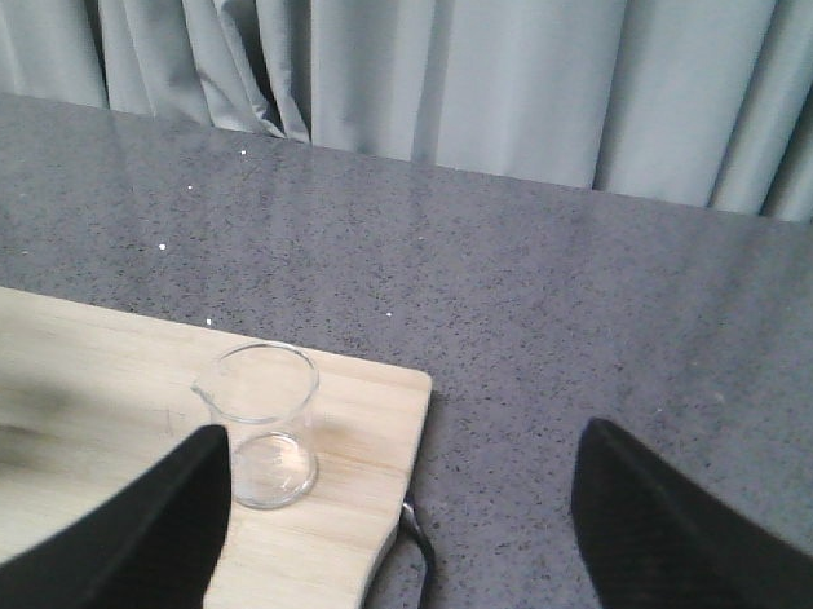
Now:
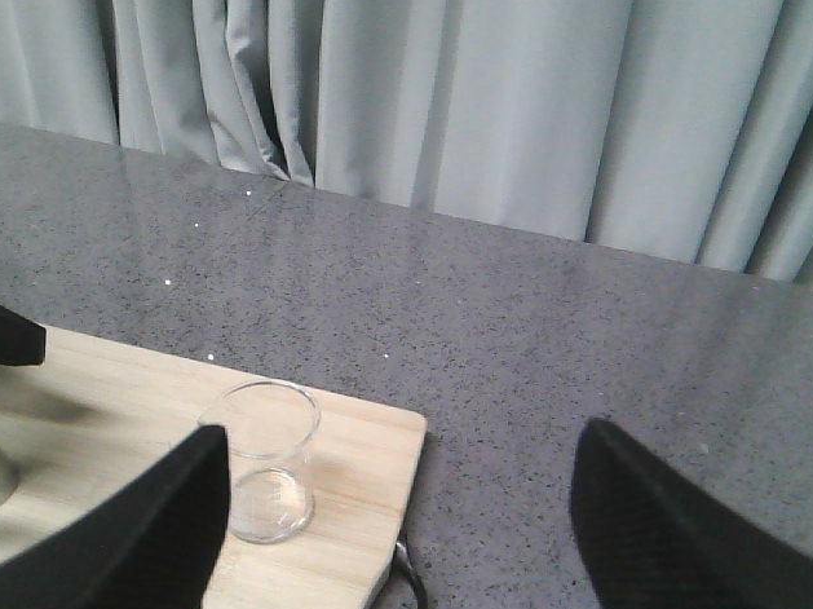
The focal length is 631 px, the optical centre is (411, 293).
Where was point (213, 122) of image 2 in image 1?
[203, 79]
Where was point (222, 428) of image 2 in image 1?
on the gripper
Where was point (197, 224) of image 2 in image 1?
[190, 186]
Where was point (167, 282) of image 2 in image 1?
[161, 247]
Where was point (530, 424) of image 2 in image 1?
[539, 379]
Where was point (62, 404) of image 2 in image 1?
[56, 374]
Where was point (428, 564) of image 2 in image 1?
[436, 524]
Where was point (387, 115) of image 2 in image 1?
[382, 64]
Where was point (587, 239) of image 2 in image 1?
[595, 187]
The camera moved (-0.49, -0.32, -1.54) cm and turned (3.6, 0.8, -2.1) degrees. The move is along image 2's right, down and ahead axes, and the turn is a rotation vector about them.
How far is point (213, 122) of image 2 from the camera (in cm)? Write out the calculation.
Match in image 1: (203, 79)
Lens distortion: small
With the camera's turn undone = (203, 79) rotated by (-3.6, -0.8, 2.1) degrees = (204, 114)
Disparity in x = 204 − 213 = -9 px, too small to triangulate
Depth ≈ 68.8 cm
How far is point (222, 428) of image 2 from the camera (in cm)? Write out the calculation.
Match in image 1: it moves with the camera, so can't triangulate
Depth ≈ 11.1 cm
